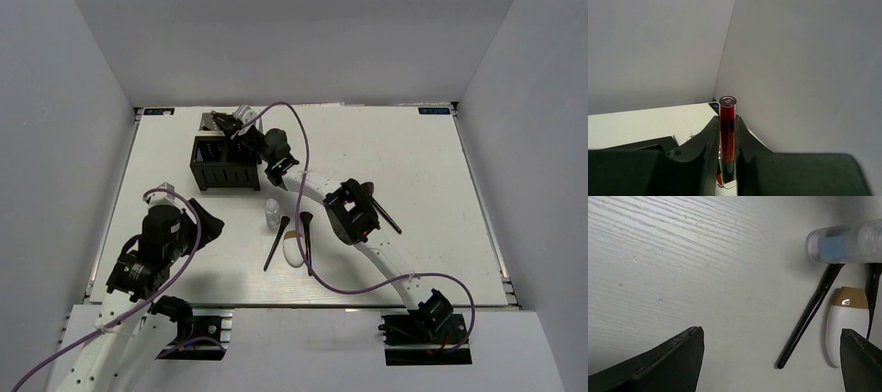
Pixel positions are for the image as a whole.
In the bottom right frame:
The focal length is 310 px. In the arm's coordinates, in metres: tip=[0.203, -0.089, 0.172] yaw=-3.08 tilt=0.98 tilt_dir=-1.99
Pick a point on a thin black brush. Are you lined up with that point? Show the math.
Thin black brush: at (811, 314)
Going straight down, the gripper lands at: (678, 310)
Gap right in the image ≈ 0.147 m
Gap up in the image ≈ -0.011 m
Image right, in the arm's axes = (cos(yaw), sin(yaw)) = (cos(-3.08), sin(-3.08)) = (-0.998, -0.062)
Image up, in the arm's axes = (-sin(yaw), cos(yaw)) = (0.062, -0.998)
Move = gap right × image right + gap up × image up = 0.147 × (-0.998, -0.062) + (-0.011) × (0.062, -0.998) = (-0.147, 0.002) m
Goal = tip + move = (0.203, -0.089) + (-0.147, 0.002) = (0.056, -0.087) m
Distance to move = √((-0.147)² + 0.002²) = 0.147 m
Lined up (within 0.02 m)? 0.147 ≥ 0.02, so no
